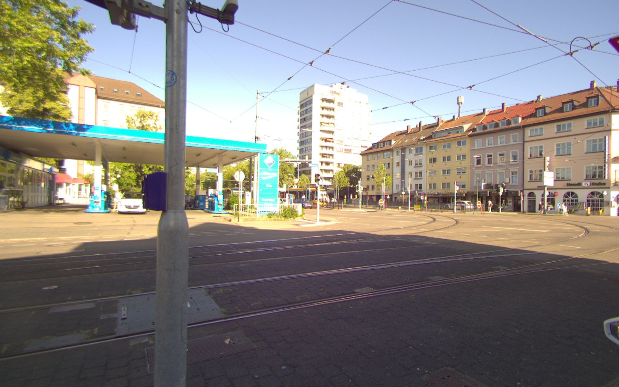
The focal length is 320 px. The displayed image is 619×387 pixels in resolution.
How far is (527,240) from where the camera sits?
417 inches

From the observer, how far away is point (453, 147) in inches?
2614

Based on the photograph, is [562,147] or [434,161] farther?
[434,161]

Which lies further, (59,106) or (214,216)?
(59,106)

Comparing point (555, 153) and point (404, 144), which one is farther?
point (404, 144)

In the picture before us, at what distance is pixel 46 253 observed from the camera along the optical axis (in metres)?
7.11

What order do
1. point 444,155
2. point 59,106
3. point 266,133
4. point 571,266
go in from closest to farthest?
point 571,266, point 266,133, point 59,106, point 444,155

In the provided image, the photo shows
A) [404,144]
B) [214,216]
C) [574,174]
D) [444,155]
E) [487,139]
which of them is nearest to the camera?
[214,216]

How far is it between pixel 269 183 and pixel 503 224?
43.5 ft

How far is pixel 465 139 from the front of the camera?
64061mm

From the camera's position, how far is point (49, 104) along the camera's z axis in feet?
142

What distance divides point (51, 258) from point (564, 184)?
204ft

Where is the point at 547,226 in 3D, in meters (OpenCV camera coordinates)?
(11.84, 1.49, 15.96)

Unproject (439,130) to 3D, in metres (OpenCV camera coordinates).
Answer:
(28.11, -13.81, 69.77)

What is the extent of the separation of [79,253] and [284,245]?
4718mm

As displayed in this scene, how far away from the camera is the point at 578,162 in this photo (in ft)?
158

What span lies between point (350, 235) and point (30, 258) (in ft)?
28.2

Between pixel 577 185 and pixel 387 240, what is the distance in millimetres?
53729

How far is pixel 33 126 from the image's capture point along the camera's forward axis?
1739 centimetres

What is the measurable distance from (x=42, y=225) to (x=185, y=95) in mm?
15829

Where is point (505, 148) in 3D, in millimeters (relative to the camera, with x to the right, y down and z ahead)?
(34992, -8142, 57310)

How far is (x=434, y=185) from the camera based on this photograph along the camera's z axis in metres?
70.4

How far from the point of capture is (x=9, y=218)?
1479 cm
